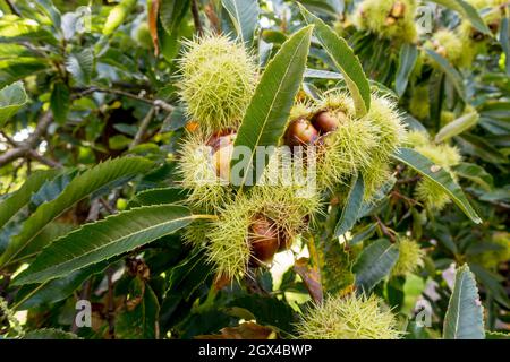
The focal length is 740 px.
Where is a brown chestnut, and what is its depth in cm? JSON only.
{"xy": [300, 132], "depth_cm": 51.2}
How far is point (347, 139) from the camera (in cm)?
51.4
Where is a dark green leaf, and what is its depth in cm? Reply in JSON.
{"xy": [436, 179], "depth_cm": 54.6}
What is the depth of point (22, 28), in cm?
76.0
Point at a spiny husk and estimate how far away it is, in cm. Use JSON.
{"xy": [243, 218], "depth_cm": 49.1}
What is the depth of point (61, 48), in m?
0.809
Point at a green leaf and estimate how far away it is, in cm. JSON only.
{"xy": [104, 241], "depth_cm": 48.8}
